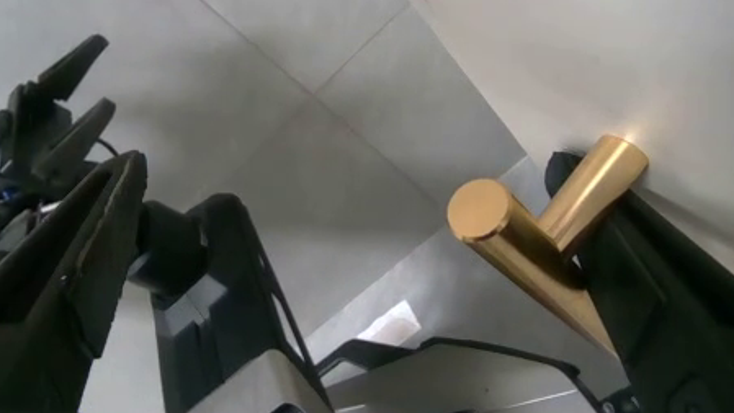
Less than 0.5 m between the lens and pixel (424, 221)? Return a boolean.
false
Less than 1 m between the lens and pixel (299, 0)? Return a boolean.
true
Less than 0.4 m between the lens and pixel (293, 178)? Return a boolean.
false
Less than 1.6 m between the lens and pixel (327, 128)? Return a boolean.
true
